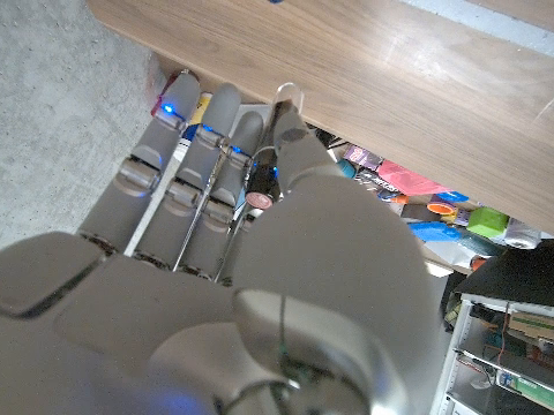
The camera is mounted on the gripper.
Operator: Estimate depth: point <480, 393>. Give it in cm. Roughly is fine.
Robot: 170
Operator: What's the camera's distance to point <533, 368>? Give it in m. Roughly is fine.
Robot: 1.65
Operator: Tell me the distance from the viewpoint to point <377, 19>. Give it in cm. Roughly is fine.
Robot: 30
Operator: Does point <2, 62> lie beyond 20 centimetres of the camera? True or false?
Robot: True
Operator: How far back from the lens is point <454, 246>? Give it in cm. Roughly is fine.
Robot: 98
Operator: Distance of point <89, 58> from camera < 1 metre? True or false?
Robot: True
